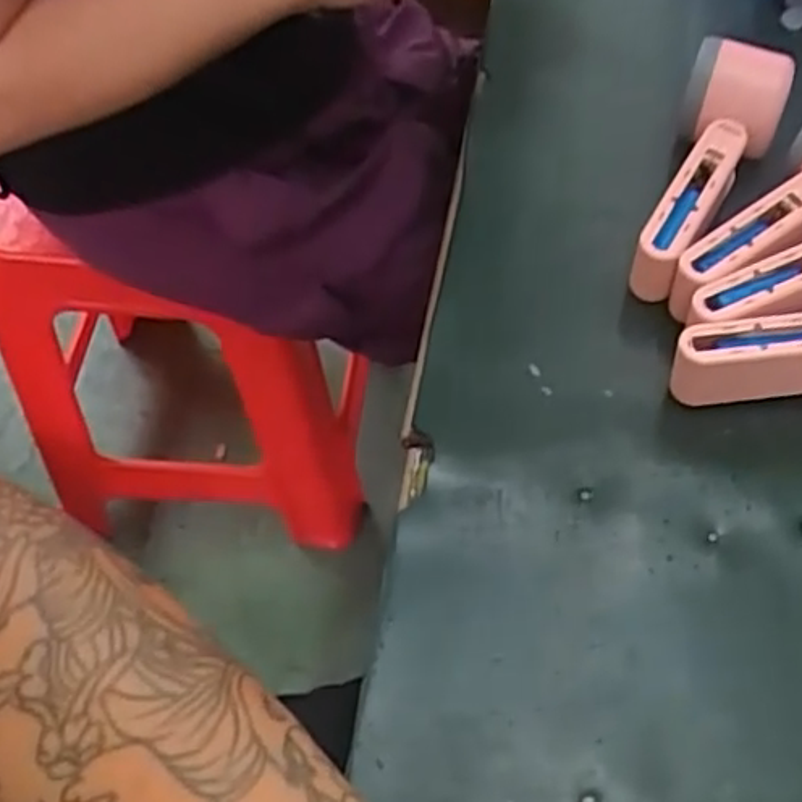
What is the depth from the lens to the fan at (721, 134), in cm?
50.2
